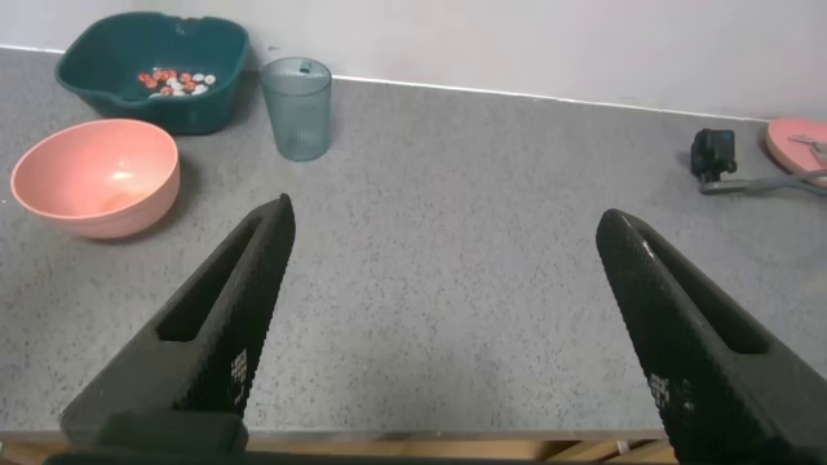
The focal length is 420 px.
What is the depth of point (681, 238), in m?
0.566
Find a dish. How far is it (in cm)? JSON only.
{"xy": [153, 71], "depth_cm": 63.1}
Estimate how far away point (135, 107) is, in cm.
48.4
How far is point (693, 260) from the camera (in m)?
0.543
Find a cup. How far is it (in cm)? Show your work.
Position in the image: (297, 106)
Edges: (295, 57), (295, 160)
Apparent size = 160 − 57 = 103 px
Real size ≈ 13.1 cm
Distance = focal length × real size / apparent size = 420 × 13.1 / 103 = 53.4 cm
